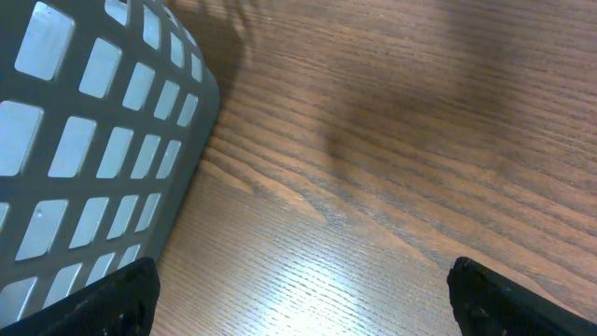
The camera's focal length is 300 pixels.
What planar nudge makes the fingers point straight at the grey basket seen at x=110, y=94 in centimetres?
left 7.7 cm; up 4.5 cm

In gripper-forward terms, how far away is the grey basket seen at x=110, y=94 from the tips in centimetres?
5.3 cm

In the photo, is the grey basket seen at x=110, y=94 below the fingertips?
no

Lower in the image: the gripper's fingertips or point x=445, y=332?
point x=445, y=332

